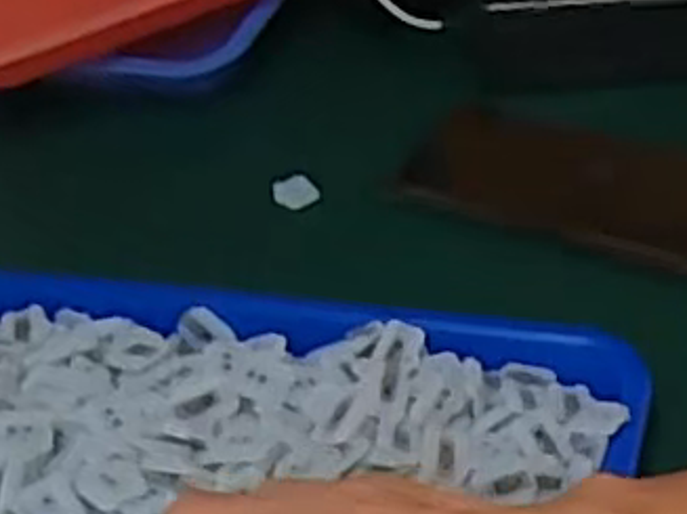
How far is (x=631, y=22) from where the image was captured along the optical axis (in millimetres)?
586

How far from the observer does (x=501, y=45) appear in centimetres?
63.4

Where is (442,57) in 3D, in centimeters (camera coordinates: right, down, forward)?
(5.4, -10.7, 64.4)

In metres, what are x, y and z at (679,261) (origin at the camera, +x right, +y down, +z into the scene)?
(0.146, 0.001, 0.503)

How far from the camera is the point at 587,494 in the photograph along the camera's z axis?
0.317 m

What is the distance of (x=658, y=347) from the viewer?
1.888ft

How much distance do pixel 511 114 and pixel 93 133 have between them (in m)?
0.208

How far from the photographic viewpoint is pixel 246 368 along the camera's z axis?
429mm

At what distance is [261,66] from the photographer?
64.8 cm

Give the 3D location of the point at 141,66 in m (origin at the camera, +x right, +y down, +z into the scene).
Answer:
(-0.097, -0.096, 0.650)

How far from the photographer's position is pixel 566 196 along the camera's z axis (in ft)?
1.802

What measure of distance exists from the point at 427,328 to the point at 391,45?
0.791 feet

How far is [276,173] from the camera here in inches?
23.16

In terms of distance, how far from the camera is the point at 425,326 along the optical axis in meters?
0.459
